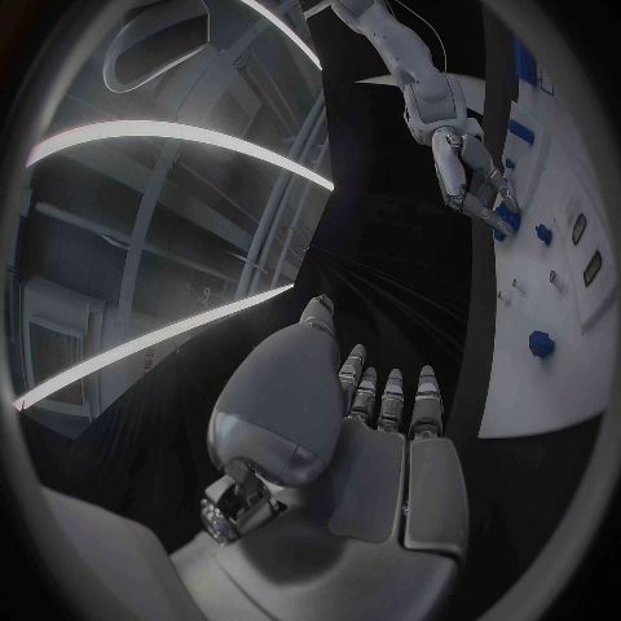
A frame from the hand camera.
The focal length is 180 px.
how far away is the spot at pixel [311, 135] from the camera in this shot
About 2.75 m from the camera.
how much farther is the spot at pixel [299, 219] compared to the spot at pixel [208, 137]
Estimated 2.06 m.
What's the depth of the spot at pixel [227, 264] in this frame?
Looks like 2.35 m.
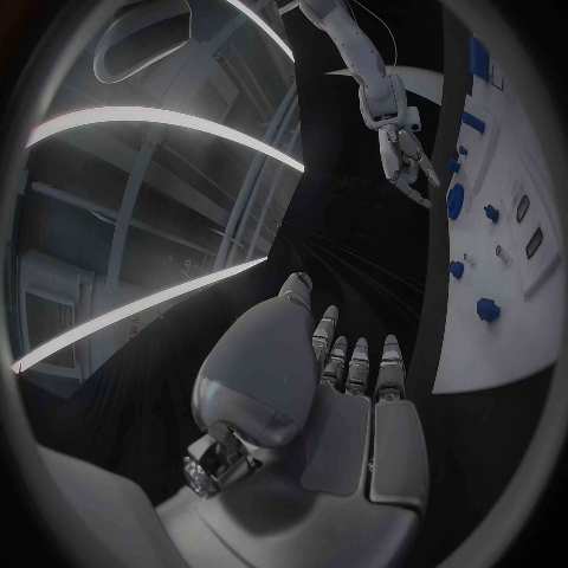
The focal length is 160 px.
how far away is the spot at pixel [290, 141] from the camera in this shot
About 2.93 m from the camera.
how much farther is the spot at pixel [232, 120] compared to the spot at pixel [413, 272]
Estimated 1.10 m.
What's the depth of the spot at pixel [310, 176] in this frame?
Looks like 1.67 m.
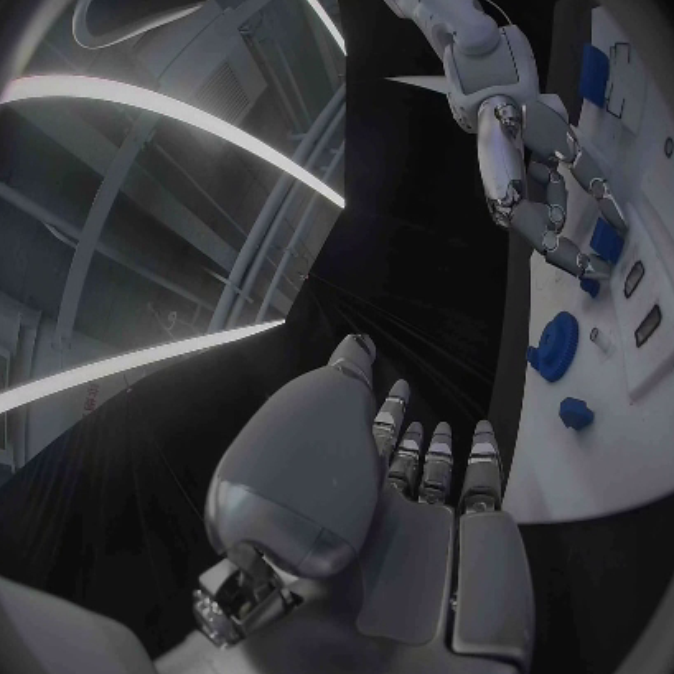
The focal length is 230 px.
how far away is the spot at pixel [213, 160] from the camera in this shot
About 1.90 m from the camera.
how much farther is the spot at pixel [172, 267] compared to the spot at pixel [394, 280]
Estimated 0.53 m.
What's the depth of the spot at pixel [460, 323] in this frame?
Looks like 1.16 m.
